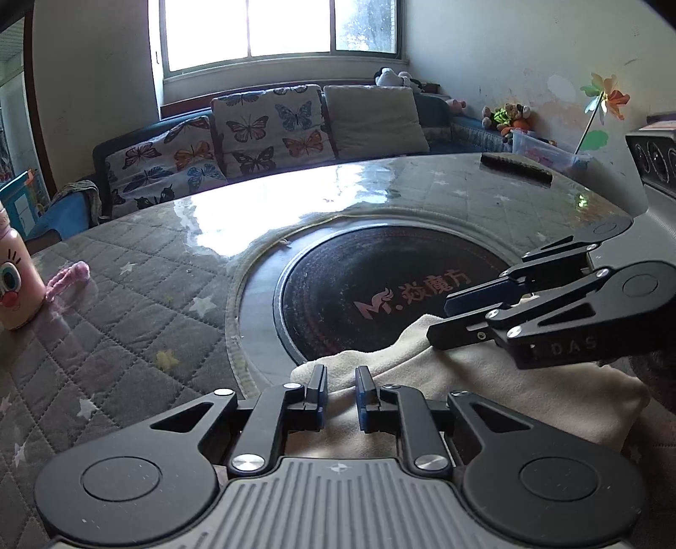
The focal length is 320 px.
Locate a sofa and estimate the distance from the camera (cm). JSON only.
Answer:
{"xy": [262, 127], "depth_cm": 145.4}

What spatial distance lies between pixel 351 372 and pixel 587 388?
15.3cm

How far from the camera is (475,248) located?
0.318m

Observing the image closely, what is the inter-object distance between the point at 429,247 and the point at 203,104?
194.9cm

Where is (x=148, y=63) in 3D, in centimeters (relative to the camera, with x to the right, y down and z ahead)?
(-108.7, -131.4, 114.3)

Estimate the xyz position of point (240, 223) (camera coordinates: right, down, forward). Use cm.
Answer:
(-12.2, -9.0, 36.3)

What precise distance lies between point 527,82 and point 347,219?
6.502 ft

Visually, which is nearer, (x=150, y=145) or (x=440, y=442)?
(x=440, y=442)

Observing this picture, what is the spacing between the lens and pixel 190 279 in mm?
277

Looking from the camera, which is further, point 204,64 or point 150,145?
point 204,64

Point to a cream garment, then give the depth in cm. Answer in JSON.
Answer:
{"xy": [507, 380], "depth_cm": 16.2}

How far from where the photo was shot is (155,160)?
1282mm

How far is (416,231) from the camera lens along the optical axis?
13.55 inches

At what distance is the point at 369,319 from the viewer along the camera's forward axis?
0.786 ft

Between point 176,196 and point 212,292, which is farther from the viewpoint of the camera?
point 176,196

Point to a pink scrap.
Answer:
(68, 277)

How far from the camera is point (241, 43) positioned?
1800 millimetres

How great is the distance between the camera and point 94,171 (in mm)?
1257

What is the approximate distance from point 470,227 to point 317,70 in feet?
8.176

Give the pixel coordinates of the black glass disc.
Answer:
[380, 287]

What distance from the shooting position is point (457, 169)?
0.525 m

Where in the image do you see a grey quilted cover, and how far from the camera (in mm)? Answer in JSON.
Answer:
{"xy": [127, 317], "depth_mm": 237}
